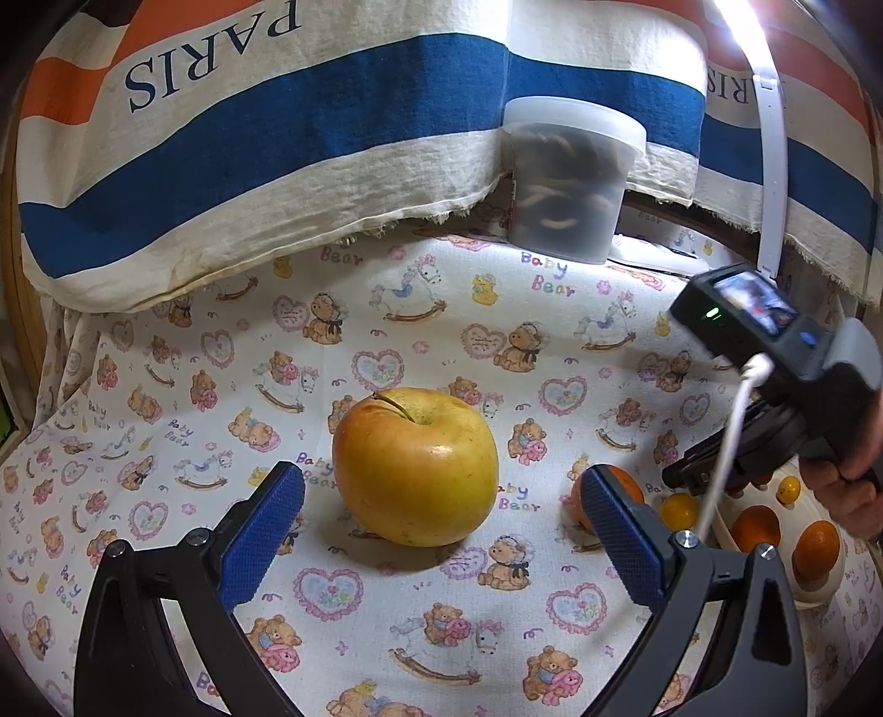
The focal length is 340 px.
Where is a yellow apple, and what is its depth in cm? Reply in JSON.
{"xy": [415, 464], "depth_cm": 14.3}
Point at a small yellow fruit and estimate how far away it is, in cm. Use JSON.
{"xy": [679, 511], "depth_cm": 17.4}
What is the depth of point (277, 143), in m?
0.136
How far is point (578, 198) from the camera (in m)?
0.186
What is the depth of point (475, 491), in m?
0.150
